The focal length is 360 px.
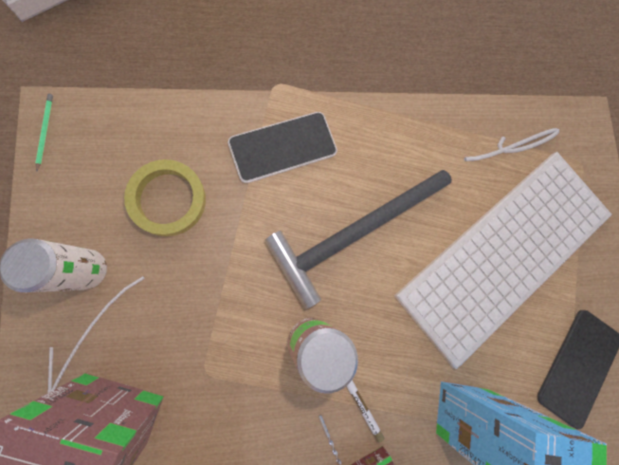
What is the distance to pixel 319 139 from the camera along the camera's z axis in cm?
54.0

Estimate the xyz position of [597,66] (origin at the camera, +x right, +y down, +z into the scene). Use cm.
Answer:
(127.5, -73.4, 162.9)

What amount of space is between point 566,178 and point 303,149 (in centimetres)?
41.7

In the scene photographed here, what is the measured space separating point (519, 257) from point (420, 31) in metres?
1.324

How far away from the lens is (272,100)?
1.790ft

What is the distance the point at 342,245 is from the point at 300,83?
109.0 centimetres

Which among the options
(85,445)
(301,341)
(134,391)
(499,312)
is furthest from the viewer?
(499,312)

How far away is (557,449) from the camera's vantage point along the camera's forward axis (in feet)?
1.159

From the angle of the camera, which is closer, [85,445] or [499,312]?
[85,445]

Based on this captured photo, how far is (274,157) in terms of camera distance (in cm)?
52.6

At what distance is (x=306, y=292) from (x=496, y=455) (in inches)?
10.59

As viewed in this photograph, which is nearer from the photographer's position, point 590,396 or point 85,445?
point 85,445

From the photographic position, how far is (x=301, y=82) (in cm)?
141.3

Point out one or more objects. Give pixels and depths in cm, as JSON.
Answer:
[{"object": "hammer", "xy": [346, 237], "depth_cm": 50.8}, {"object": "phone", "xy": [282, 147], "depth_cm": 52.9}]

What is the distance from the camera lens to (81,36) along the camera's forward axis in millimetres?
1306

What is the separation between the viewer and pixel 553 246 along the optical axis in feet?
1.847

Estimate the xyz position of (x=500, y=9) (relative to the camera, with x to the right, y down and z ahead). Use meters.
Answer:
(0.844, -0.987, 1.598)

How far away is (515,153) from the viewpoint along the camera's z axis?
0.595 m
